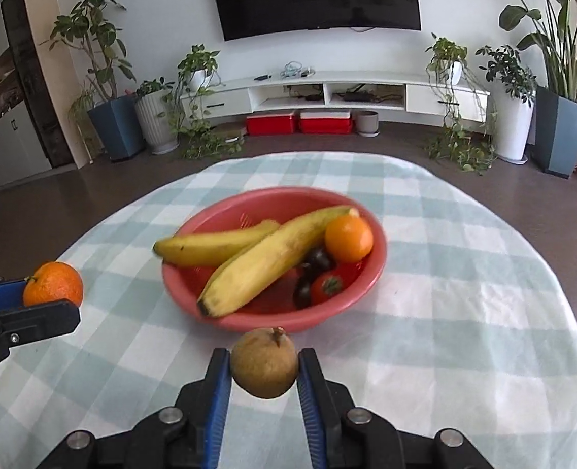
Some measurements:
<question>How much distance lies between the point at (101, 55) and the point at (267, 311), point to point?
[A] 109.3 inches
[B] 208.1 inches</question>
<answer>[A] 109.3 inches</answer>
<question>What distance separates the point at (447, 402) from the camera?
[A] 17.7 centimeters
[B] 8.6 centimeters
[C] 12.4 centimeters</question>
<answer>[A] 17.7 centimeters</answer>
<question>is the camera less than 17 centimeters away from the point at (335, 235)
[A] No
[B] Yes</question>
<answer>[A] No</answer>
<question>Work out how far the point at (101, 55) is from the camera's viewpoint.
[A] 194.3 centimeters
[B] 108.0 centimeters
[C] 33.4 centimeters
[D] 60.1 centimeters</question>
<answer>[A] 194.3 centimeters</answer>
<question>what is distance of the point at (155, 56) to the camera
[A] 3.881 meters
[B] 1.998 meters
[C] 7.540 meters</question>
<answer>[B] 1.998 meters</answer>
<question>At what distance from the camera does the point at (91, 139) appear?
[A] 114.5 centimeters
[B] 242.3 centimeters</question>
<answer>[B] 242.3 centimeters</answer>
